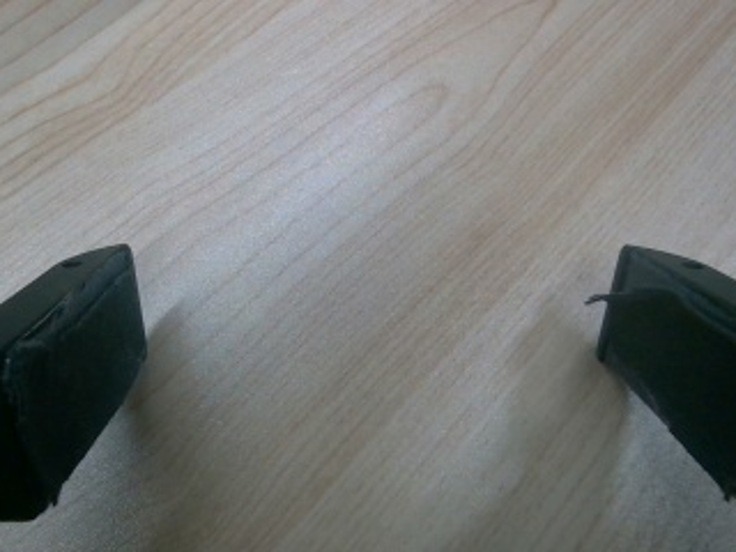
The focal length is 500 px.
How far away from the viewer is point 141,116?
0.385 ft

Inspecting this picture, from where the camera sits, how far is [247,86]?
0.403 ft

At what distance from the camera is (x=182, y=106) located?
0.12 m

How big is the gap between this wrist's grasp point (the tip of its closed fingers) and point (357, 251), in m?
0.01

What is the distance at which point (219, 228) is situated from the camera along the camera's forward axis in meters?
0.11

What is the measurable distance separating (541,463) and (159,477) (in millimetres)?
69

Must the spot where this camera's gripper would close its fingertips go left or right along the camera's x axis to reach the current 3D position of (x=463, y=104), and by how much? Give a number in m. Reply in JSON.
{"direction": "right", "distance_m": 0.021}

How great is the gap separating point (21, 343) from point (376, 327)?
0.202 feet

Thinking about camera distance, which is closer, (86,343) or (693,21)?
(86,343)

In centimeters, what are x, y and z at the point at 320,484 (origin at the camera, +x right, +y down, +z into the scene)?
(-0.9, 3.7, 8.9)

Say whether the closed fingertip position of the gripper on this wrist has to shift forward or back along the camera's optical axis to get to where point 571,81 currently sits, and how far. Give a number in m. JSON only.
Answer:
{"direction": "forward", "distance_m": 0.018}

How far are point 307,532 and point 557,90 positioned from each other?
0.12 meters

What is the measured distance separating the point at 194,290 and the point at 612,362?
84 mm

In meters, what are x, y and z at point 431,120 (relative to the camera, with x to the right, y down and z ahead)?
(0.015, -0.038, 0.122)

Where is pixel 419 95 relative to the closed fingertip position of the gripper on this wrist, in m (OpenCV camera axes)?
(0.011, -0.047, 0.013)

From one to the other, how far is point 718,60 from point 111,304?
0.513 ft

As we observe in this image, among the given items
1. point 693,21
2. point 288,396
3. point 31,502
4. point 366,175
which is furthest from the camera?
point 693,21

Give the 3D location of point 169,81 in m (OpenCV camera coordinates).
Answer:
(-0.050, -0.049, 0.122)

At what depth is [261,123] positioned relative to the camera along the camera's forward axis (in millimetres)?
119

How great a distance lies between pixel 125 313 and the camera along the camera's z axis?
80 mm

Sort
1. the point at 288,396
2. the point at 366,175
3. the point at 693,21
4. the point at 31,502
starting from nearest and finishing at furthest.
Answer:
the point at 31,502
the point at 288,396
the point at 366,175
the point at 693,21

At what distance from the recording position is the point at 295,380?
0.314 feet

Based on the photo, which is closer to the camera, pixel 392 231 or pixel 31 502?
pixel 31 502

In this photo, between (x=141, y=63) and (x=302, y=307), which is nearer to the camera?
(x=302, y=307)

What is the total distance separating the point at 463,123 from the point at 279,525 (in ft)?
0.32

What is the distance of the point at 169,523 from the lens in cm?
8.5

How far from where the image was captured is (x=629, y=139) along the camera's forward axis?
124mm
